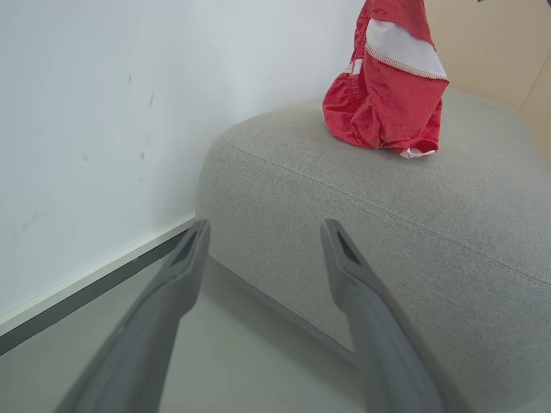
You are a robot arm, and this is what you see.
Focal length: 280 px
> Let me know how far beyond the spot at pixel (262,339) the spot at pixel (337,20) sits along the viewing direction. Use mm.
Looks like 344 millimeters.
> what is distance of the spot at pixel (454,288) to the camera
Use mm.
It's about 306 millimeters away.
> What's nearer the camera in this picture, the spot at pixel (542,103) or the spot at pixel (533,345)?
The spot at pixel (533,345).
> Could you tell me how far apart the spot at pixel (454,288) and the spot at pixel (337,20) really are (mm)?
About 847 millimeters, straight-line.
> How far away does the spot at pixel (436,285) sit from the point where this was shot (mm)?
313 millimeters from the camera.
> Is the spot at pixel (487,372) in excess of 130 millimeters from the lens? Yes or no?
Yes
> Q: distance between the spot at pixel (542,103) and the spot at pixel (436,285) (mm)?
roughly 1085 millimeters
> If you measured straight from the spot at pixel (262,339) to the spot at pixel (487,372) with a ruler, what would you get (mm)?
339 millimeters
